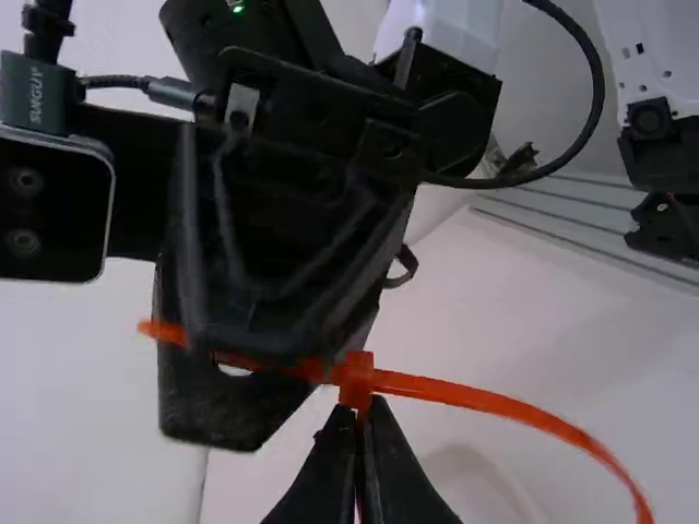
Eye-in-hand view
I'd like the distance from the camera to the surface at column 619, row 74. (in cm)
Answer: 33.0
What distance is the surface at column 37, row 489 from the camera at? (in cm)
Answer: 47.7
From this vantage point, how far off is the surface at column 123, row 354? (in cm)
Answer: 76.7
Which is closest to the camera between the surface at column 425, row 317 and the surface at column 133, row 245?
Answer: surface at column 133, row 245
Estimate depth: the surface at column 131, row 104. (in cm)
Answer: 72.6
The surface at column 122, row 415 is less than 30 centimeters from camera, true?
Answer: nope
